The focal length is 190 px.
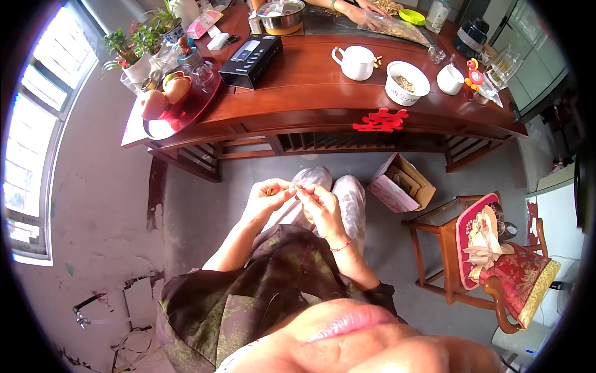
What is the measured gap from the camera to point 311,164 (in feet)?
3.775

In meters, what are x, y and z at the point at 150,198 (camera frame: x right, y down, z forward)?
(-1.011, 0.095, 1.015)

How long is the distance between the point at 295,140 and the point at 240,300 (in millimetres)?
864

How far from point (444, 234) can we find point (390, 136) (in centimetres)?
57.5

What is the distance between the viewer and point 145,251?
33.80 inches

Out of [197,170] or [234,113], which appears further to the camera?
[197,170]

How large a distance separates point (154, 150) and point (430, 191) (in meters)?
1.267

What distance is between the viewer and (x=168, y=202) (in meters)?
1.160

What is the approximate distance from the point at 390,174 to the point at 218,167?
102.0cm

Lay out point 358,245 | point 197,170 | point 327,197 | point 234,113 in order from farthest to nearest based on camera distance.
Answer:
point 197,170 > point 358,245 > point 234,113 > point 327,197

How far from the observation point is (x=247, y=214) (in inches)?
14.55

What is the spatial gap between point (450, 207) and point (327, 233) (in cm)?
106.0

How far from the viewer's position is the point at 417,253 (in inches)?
34.17

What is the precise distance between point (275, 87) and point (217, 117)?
6.64 inches

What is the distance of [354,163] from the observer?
114.9cm

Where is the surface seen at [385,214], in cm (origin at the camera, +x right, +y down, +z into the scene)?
(52.9, 18.8, 107.3)

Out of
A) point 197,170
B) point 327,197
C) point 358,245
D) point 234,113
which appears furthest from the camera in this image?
point 197,170

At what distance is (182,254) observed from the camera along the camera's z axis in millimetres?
1062

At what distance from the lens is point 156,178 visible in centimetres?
108.2

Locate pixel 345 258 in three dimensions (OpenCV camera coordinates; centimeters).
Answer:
(9.8, 15.4, 36.7)

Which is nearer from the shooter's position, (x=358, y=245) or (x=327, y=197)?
(x=327, y=197)

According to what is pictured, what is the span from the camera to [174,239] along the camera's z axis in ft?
3.591
